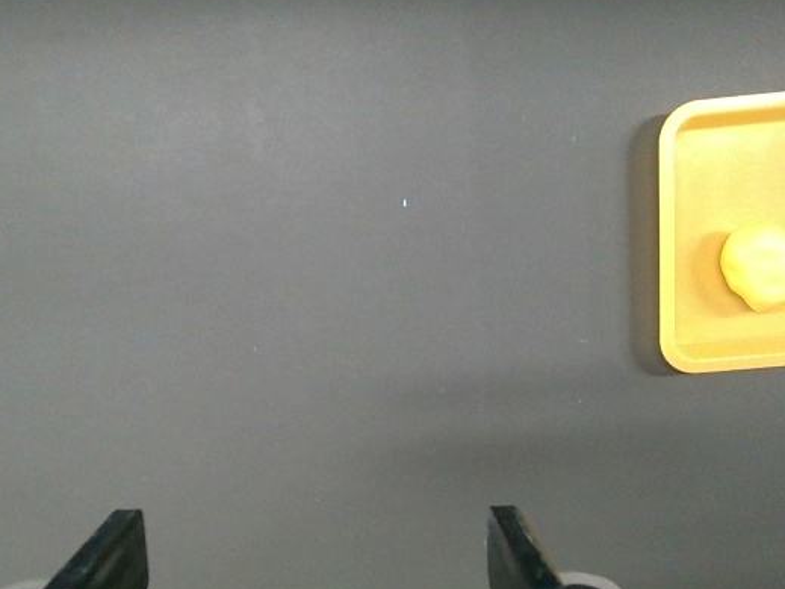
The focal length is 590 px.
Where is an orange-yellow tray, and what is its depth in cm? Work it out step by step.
Pixel: (746, 159)
Endpoints: (747, 96), (747, 367)
Apparent size = 367 − 96 = 271 px
True size ≈ 26.2 cm
Distance from the camera = focal length × true size ÷ apparent size = 590 × 26.2 ÷ 271 = 57.0 cm
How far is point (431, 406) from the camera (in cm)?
62.9
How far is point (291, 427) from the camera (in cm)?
63.8
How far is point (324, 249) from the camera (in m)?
0.605
